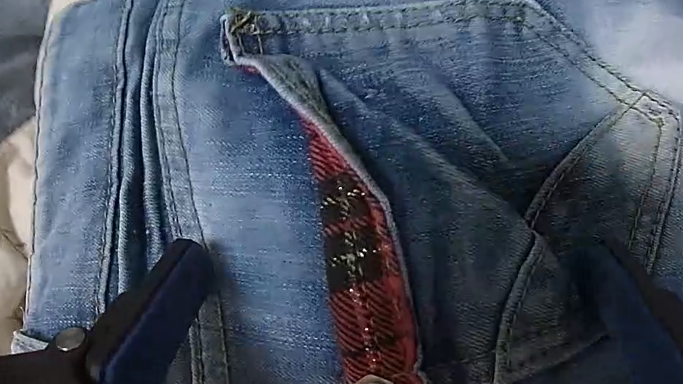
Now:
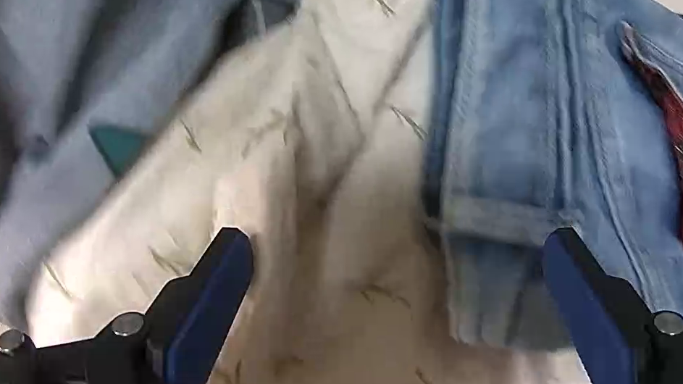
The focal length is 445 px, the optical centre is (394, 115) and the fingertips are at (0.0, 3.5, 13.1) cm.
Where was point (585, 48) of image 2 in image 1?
[158, 93]
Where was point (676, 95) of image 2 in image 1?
[297, 102]
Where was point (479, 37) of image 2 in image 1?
[42, 138]
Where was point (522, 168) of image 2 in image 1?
[70, 293]
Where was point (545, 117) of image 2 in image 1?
[99, 216]
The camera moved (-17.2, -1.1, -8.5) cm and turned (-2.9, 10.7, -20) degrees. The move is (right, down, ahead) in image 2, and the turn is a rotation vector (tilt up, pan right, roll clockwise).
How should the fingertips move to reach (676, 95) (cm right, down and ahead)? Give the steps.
Match in image 1: (297, 102)
Lens distortion: too large to triangulate
Estimated depth ≈ 18.2 cm
Right of the camera ≈ 13.5 cm
Down from the camera ≈ -1.0 cm
From the fingertips = (right, down, depth) - fingertips = (13.5, -1.0, 18.2) - (0.0, 3.5, 13.1) = (13.5, -4.5, 5.1) cm
Is that point where the fingertips would close? no
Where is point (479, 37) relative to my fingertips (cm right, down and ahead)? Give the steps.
Match in image 1: (42, 138)
Lens distortion: too large to triangulate
Estimated depth ≈ 17.9 cm
Right of the camera = (x - centre x) · depth / focal length = (479 - 394) · 17.9 / 445 = 3.4 cm
Down from the camera = (y - centre y) · depth / focal length = (37 - 115) · 17.9 / 445 = -3.1 cm
From the fingertips = (right, down, depth) - fingertips = (3.4, -3.1, 17.9) - (0.0, 3.5, 13.1) = (3.4, -6.6, 4.8) cm
Is that point where the fingertips would close? no
